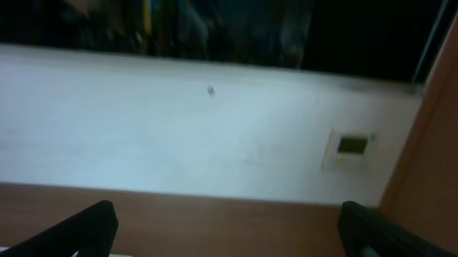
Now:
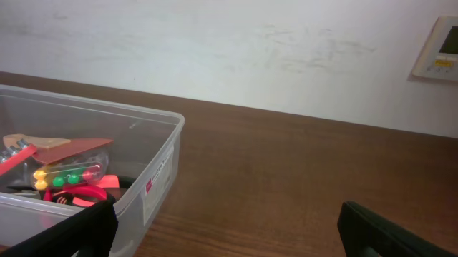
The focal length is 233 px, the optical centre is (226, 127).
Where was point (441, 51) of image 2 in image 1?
[338, 151]
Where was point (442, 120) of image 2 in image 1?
[348, 195]
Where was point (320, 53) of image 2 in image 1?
[251, 154]
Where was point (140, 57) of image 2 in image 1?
[94, 160]
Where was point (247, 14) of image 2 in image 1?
[189, 127]
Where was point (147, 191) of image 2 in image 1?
out of view
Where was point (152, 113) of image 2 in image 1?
out of view
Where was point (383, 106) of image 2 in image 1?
[305, 188]
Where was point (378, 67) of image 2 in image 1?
[296, 162]
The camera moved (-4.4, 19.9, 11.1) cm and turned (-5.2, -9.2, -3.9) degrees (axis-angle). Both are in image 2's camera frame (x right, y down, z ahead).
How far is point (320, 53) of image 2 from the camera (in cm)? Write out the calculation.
Same point in image 1: (251, 154)
Lens distortion: small
Without the rotation = (251, 154) rotated by (5.2, 9.2, 3.9) degrees = (288, 136)
Shift in y = 136 − 53 = 83 px
Pixels from centre = 136 − 127 = 9 px
Depth = (focal length × move down − pixels from centre × move ahead) ÷ shift = (233 × 19.9 − 9 × 11.1) ÷ 83 = (4636.7 − 99.9) ÷ 83 = 4536.8 ÷ 83 = 54.7 cm
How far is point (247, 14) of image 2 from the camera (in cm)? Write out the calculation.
Same point in image 1: (189, 127)
Lens distortion: small
Without the rotation = (189, 127) rotated by (5.2, 9.2, 3.9) degrees = (227, 105)
Shift in y = 105 − 14 = 91 px
Pixels from centre = 105 − 127 = -22 px
Depth = (focal length × move down − pixels from centre × move ahead) ÷ shift = (233 × 19.9 − (-22) × 11.1) ÷ 91 = (4636.7 − (-244.2)) ÷ 91 = 4880.9 ÷ 91 = 53.6 cm
